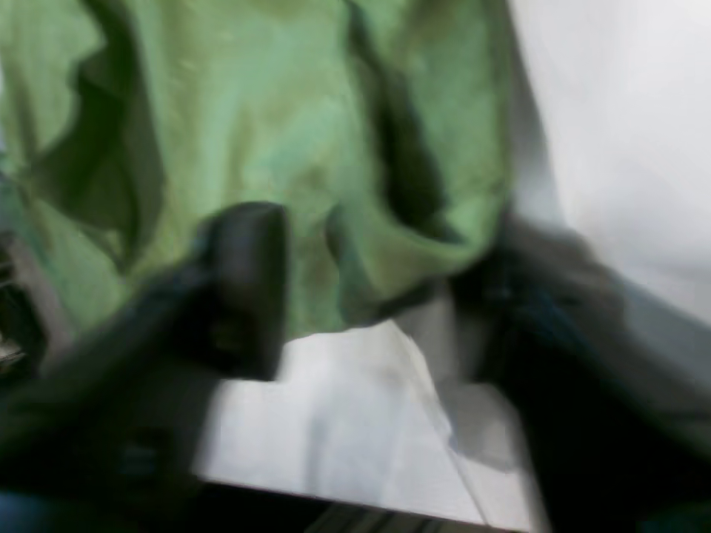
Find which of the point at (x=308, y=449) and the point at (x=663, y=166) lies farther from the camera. The point at (x=308, y=449)
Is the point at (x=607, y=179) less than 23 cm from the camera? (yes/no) Yes
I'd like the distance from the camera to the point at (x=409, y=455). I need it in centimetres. 18.0 cm
